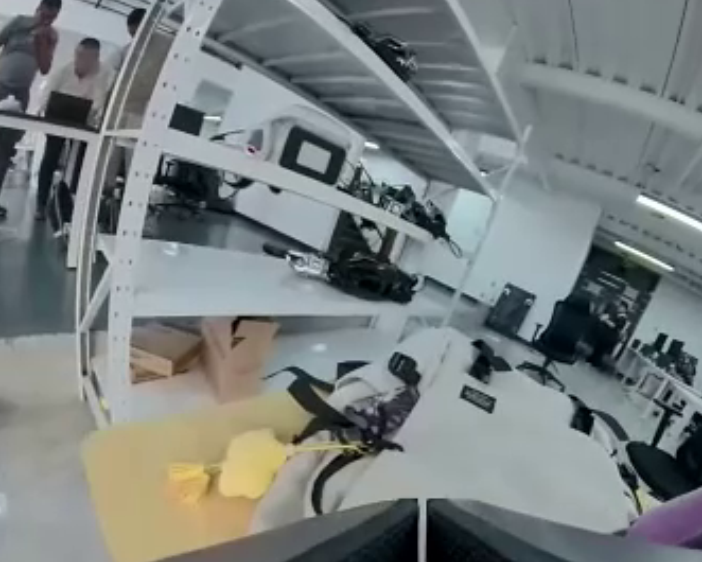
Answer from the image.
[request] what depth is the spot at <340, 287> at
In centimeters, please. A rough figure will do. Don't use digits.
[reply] One hundred fifty-two centimetres.
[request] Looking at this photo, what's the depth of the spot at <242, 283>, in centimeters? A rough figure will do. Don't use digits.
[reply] One hundred ten centimetres.
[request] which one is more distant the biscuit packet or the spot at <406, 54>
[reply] Biscuit packet not found.
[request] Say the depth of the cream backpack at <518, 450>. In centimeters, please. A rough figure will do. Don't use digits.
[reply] Twenty-seven centimetres.
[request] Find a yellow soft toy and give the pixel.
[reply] <240, 463>
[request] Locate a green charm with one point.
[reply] Green charm not found.
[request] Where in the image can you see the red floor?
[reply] No red floor in this image.
